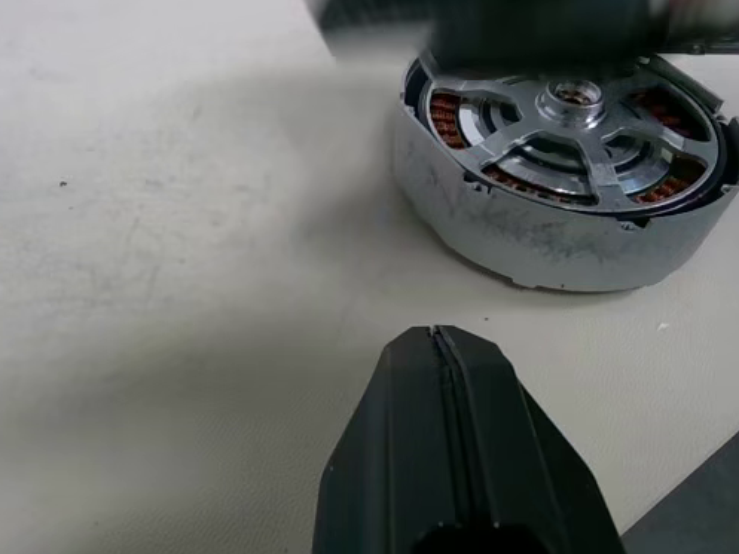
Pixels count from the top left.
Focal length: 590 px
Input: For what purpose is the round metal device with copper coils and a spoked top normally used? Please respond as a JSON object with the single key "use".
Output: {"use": "converting electrical energy into rotary motion"}
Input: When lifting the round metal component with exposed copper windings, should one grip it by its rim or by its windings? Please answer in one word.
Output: Rim
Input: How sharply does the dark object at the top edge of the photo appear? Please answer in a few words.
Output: It is noticeably blurred.
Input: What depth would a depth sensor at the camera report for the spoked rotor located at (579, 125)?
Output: 13.5 cm
